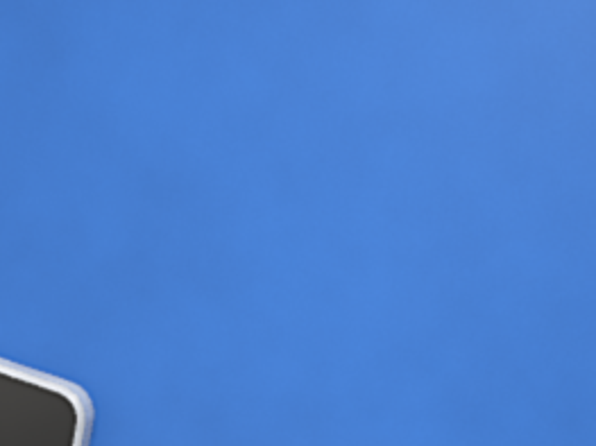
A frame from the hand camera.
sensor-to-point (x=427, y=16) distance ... 20.5 cm
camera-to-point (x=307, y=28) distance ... 21.4 cm
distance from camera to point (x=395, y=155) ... 20.8 cm
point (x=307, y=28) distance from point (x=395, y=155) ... 4.3 cm
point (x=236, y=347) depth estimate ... 22.3 cm
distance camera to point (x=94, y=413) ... 23.8 cm
